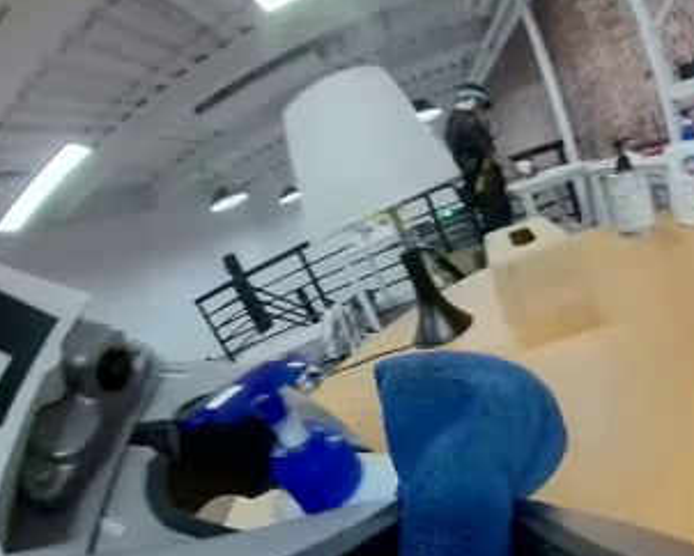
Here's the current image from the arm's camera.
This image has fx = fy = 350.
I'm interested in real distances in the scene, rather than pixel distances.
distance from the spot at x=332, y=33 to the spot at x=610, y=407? 3.827 m.
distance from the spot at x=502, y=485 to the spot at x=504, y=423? 0.018 m.
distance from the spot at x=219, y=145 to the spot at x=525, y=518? 5.050 m.
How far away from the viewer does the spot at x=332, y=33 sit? 3.140 m.
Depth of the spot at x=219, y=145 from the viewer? 4.508 m.
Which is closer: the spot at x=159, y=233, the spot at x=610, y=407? The spot at x=610, y=407.
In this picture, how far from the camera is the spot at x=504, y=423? 0.083 m.
